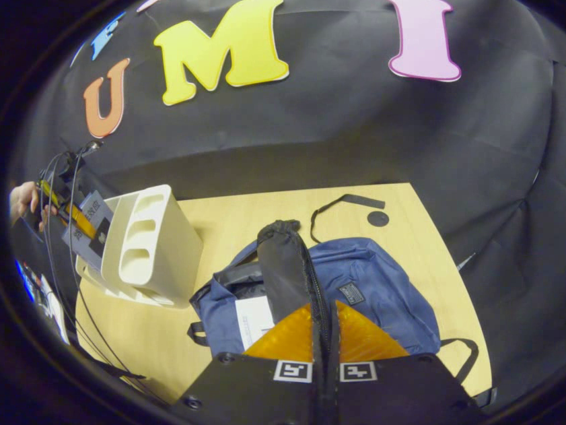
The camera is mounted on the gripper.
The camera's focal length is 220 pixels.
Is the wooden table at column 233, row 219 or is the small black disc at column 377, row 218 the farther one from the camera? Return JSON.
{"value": "wooden table"}
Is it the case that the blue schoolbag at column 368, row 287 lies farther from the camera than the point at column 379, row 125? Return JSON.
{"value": false}
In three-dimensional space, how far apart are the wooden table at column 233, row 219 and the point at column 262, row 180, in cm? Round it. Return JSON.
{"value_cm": 15}
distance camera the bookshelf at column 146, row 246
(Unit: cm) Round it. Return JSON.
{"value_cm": 38}
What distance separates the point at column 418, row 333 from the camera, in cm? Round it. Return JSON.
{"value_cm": 25}
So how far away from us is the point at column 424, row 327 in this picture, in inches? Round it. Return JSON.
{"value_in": 10}
